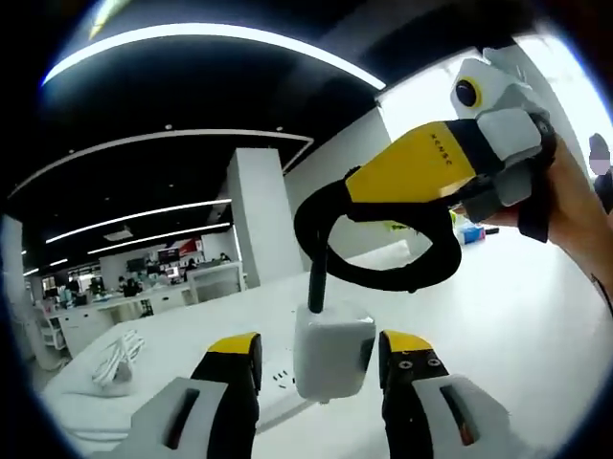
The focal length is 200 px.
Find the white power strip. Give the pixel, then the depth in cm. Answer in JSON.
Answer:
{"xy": [279, 379], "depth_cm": 16.9}

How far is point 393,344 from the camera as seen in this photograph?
88mm

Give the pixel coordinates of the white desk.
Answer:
(516,325)

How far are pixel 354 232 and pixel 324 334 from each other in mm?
2833

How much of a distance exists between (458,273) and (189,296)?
2.442 m

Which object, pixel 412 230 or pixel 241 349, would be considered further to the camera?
pixel 412 230

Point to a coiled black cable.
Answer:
[372, 273]

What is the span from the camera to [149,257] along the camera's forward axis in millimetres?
3923

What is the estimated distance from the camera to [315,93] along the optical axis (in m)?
2.023

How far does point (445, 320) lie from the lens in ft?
0.784

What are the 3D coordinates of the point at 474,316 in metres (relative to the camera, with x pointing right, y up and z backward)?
(0.228, -0.109, -0.211)

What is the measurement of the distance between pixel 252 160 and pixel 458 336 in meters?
3.169

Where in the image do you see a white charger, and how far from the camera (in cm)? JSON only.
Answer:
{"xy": [331, 349], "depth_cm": 8.4}

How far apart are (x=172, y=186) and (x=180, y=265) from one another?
2.075 m

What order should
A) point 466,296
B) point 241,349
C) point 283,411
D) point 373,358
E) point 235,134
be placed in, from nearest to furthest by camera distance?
point 241,349, point 283,411, point 373,358, point 466,296, point 235,134

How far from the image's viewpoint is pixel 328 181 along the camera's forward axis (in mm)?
3109

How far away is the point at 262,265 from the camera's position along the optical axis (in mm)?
2578

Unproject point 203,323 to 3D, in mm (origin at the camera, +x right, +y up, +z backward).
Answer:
(-326, -238, -487)

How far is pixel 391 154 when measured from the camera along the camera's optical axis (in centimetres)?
6.6

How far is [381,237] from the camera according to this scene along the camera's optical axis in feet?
8.315

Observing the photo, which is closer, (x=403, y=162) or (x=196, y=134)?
(x=403, y=162)
